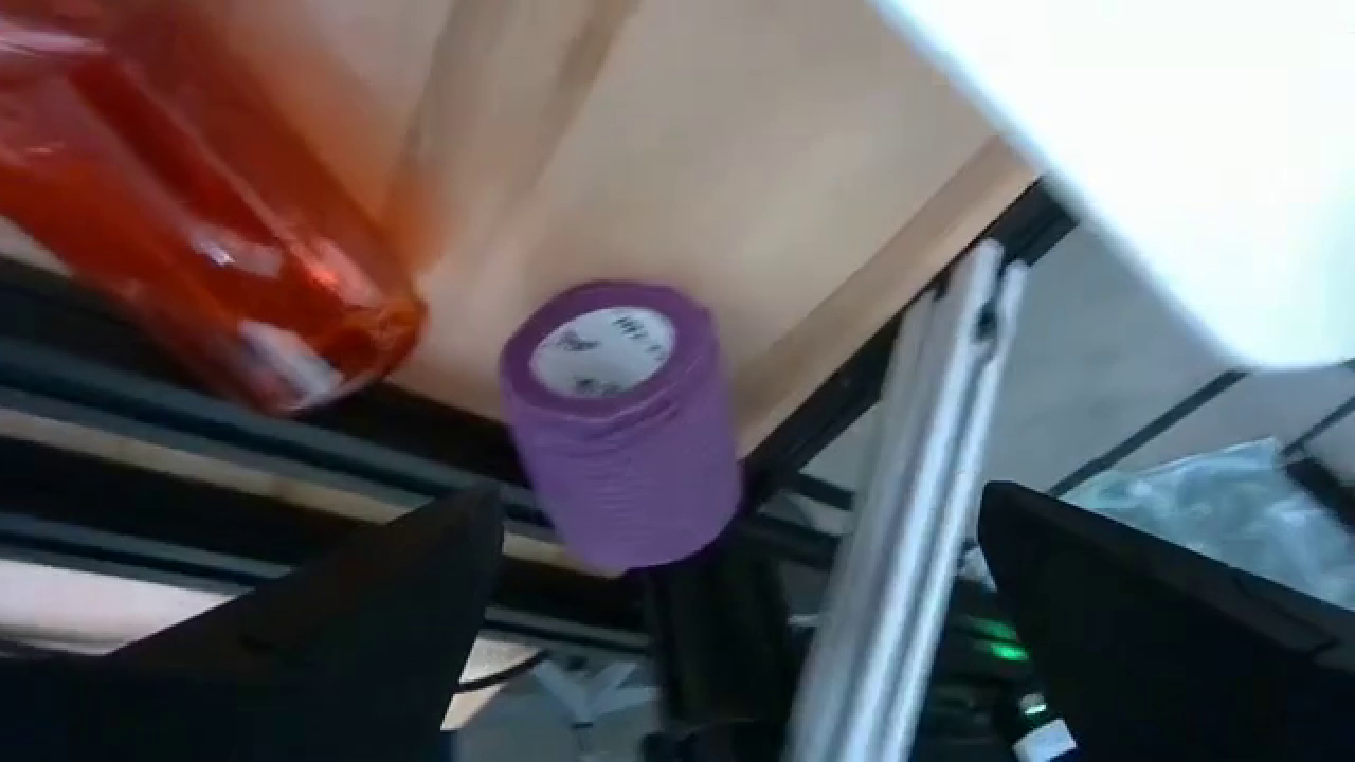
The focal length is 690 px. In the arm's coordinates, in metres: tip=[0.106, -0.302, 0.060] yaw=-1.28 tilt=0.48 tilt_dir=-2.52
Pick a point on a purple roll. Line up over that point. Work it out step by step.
Purple roll: at (621, 424)
Going straight down, the gripper lands at: (704, 353)
Offset right in the image ≈ -0.019 m
Offset up in the image ≈ -0.003 m
Image right, in the arm's axes = (cos(yaw), sin(yaw)) = (cos(-1.28), sin(-1.28)) = (0.287, -0.958)
Image up, in the arm's axes = (-sin(yaw), cos(yaw)) = (0.958, 0.287)
Move = offset right · image right + offset up · image up = -0.019 · (0.287, -0.958) + (-0.003) · (0.958, 0.287) = (-0.008, 0.017) m
Target = tip + move = (0.106, -0.302) + (-0.008, 0.017) = (0.098, -0.285) m
Distance to move = √((-0.008)² + 0.017²) = 0.019 m
Lined up already (within 0.02 m)? 0.019 < 0.02, so yes
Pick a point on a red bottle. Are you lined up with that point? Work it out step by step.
Red bottle: at (202, 233)
Going straight down, the gripper lands at: (704, 353)
Offset right in the image ≈ -0.083 m
Offset up in the image ≈ 0.029 m
Image right, in the arm's axes = (cos(yaw), sin(yaw)) = (cos(-1.28), sin(-1.28)) = (0.287, -0.958)
Image up, in the arm's axes = (-sin(yaw), cos(yaw)) = (0.958, 0.287)
Move = offset right · image right + offset up · image up = -0.083 · (0.287, -0.958) + 0.029 · (0.958, 0.287) = (0.004, 0.088) m
Target = tip + move = (0.106, -0.302) + (0.004, 0.088) = (0.110, -0.214) m
Distance to move = √(0.004² + 0.088²) = 0.088 m
Lined up (within 0.02 m)? 0.088 ≥ 0.02, so no
